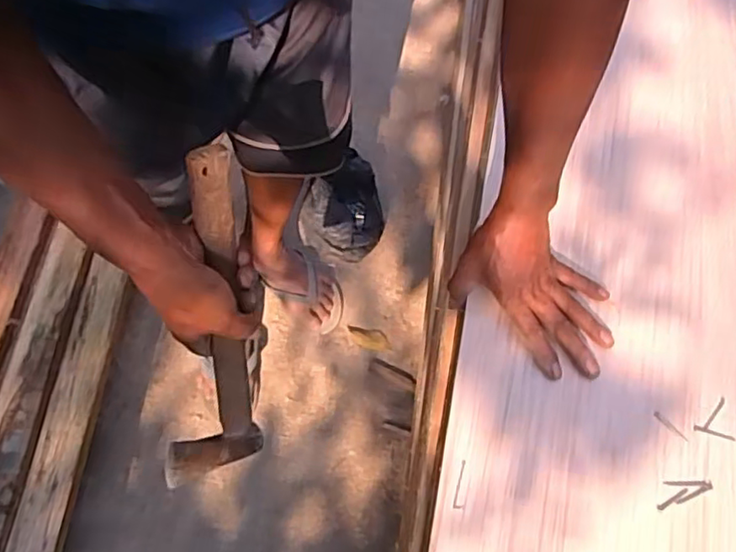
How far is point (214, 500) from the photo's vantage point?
1.05 m

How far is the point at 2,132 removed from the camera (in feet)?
1.22

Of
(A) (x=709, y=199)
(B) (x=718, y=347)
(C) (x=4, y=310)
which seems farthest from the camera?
(C) (x=4, y=310)

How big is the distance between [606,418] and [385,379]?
0.62 metres

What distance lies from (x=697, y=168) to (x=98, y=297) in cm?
90.6

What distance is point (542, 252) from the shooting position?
0.60m

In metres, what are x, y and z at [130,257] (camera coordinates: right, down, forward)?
(-0.173, -0.014, 0.444)

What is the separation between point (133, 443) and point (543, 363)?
0.80 m

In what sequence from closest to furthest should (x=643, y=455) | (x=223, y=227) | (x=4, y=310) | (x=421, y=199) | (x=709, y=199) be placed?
(x=223, y=227), (x=643, y=455), (x=709, y=199), (x=4, y=310), (x=421, y=199)

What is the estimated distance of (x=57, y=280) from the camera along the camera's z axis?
101.0 centimetres

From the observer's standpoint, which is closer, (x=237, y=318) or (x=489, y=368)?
(x=237, y=318)

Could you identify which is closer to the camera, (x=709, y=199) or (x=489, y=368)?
(x=489, y=368)

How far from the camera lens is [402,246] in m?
1.26

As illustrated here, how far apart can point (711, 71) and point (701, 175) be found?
0.17 m

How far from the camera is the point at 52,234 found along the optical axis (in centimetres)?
104.0

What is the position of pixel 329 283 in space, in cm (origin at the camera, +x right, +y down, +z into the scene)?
(-7.7, 1.5, 121.3)

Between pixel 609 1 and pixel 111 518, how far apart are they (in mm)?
1039

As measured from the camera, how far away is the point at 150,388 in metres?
1.12

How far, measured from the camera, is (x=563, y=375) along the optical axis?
58.8cm

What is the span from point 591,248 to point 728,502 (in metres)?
0.27

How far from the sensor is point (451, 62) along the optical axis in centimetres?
145.7

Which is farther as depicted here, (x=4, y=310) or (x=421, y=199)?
(x=421, y=199)

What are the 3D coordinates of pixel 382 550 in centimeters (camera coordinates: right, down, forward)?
(2.5, 47.2, 103.1)
